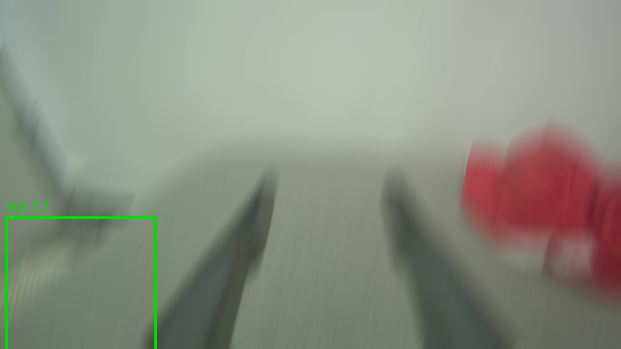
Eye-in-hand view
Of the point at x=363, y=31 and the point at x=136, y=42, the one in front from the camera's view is the point at x=363, y=31.
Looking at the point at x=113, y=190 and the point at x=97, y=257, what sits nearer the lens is the point at x=97, y=257.
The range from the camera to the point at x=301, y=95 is 24.8 inches.
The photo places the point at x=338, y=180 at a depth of 15.2 inches.
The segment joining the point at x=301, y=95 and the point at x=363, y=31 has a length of 7.5 inches.
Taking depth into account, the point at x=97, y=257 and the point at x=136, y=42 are 22.5 inches apart.
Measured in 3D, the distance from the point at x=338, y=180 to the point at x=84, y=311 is 12.1 inches.
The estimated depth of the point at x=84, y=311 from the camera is 8.9 inches.
